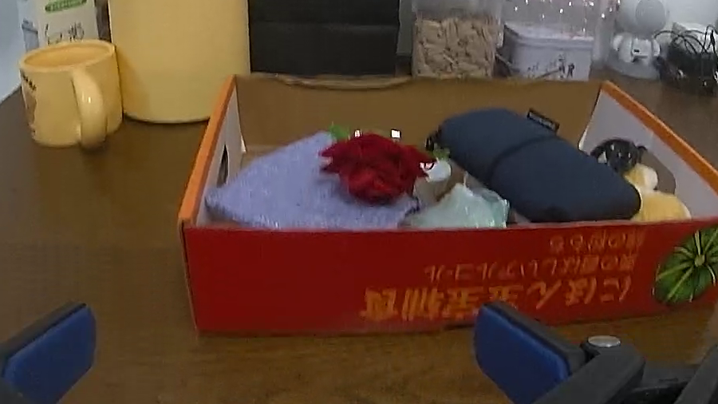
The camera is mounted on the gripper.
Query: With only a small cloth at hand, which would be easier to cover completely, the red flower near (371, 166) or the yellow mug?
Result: the red flower
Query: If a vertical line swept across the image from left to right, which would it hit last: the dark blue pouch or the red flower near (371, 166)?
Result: the dark blue pouch
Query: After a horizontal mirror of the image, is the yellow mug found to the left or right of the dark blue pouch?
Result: right
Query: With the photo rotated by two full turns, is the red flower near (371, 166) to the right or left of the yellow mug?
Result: right
